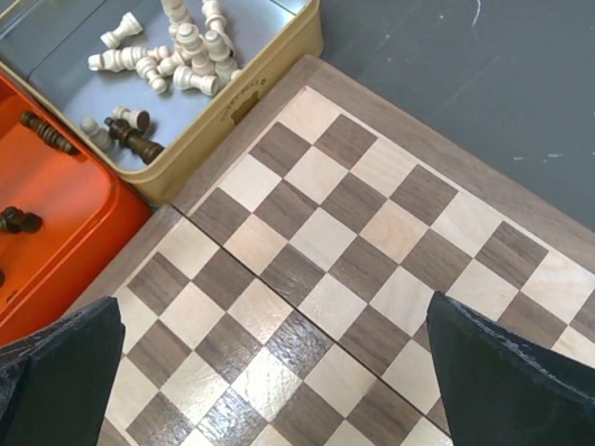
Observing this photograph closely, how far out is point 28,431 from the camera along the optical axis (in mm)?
91

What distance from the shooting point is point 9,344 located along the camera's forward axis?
104mm

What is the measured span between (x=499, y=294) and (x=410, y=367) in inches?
2.58

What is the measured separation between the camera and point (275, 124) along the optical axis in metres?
0.345

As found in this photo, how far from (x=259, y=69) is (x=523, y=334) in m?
0.227

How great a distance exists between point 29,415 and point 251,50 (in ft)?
1.132

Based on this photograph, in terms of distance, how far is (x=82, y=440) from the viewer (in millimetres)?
116

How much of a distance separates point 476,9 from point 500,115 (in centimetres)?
9.1

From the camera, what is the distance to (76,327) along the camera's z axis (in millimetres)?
115

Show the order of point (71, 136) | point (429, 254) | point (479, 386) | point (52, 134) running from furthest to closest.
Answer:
point (52, 134) → point (71, 136) → point (429, 254) → point (479, 386)

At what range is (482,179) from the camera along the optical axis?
315mm

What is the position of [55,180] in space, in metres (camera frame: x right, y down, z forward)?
(-0.181, -0.032, 0.379)

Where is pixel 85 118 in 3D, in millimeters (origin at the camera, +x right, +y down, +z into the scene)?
(-164, -81, 394)

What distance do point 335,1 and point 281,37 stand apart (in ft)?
0.320

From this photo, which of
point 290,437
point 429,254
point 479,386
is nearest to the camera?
point 479,386

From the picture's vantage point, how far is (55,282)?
11.96 inches

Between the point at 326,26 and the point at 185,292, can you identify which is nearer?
the point at 185,292

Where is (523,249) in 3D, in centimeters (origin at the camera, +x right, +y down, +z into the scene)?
(13.1, 1.6, 29.7)

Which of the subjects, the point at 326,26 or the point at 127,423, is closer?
the point at 127,423

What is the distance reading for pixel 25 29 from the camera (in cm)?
38.8

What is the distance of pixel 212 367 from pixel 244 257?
6.8cm

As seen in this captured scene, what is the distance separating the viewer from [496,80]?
0.364m

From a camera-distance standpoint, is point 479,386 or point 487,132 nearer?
point 479,386
